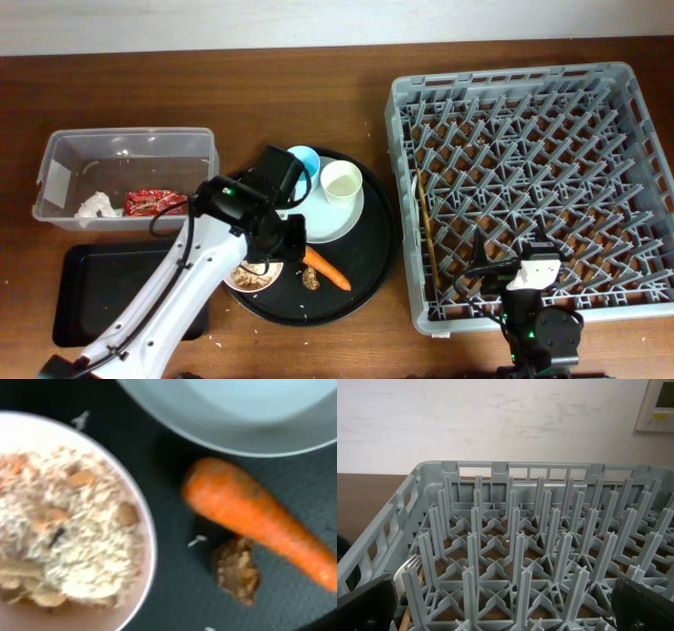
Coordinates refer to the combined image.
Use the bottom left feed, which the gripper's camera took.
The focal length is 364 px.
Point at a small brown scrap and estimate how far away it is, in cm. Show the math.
Position in the image: (236, 570)
Opposite edges: (228, 540), (245, 603)
Apparent size = √((245 - 228)² + (603 - 540)²) = 65 px
True size ≈ 3.9 cm
Depth = focal length · true size / apparent size = 364 · 3.9 / 65 = 21.8 cm
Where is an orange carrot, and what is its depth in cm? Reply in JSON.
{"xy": [262, 522], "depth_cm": 19.7}
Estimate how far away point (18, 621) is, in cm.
19.6
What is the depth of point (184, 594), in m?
0.237
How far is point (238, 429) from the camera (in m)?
0.196
